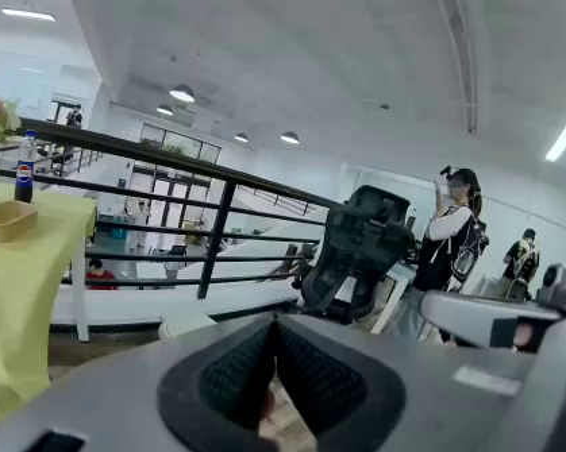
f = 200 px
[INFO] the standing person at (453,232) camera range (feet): 3.5
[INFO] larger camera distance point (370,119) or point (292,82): point (370,119)
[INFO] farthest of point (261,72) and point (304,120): point (304,120)
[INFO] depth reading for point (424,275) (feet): 4.0
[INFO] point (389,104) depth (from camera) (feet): 12.6
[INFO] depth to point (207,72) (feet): 12.7
